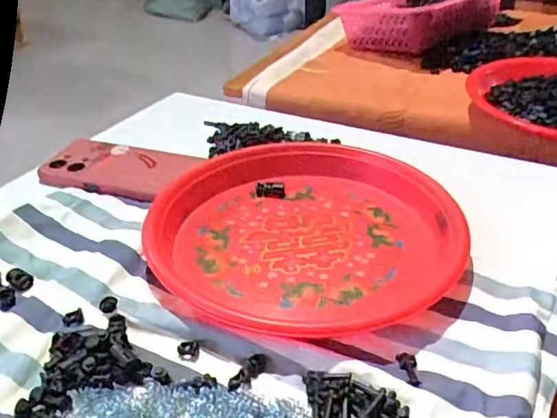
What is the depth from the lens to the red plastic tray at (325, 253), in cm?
45.4
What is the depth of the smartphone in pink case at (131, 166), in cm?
56.0
